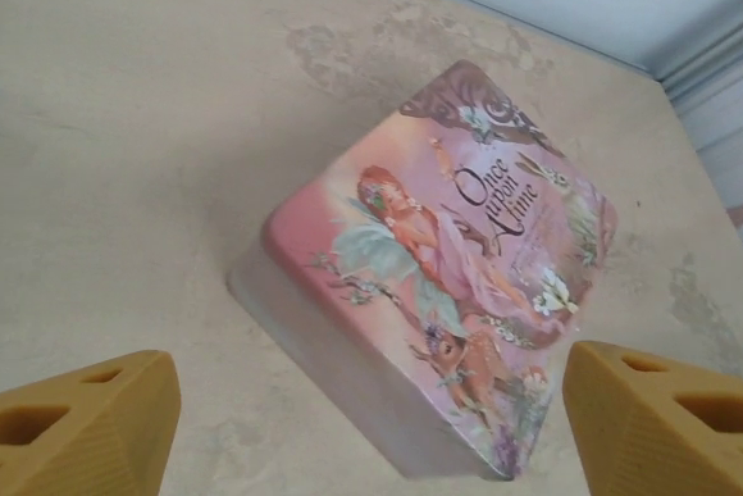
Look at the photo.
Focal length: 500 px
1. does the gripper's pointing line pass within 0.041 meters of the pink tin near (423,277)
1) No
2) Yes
1)
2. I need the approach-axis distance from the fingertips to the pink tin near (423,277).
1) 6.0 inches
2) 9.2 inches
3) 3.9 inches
1)
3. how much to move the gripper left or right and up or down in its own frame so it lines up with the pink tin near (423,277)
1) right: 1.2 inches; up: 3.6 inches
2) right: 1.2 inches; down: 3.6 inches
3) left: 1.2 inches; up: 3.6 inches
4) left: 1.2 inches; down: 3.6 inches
2)
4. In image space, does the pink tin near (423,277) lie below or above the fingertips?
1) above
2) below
1)
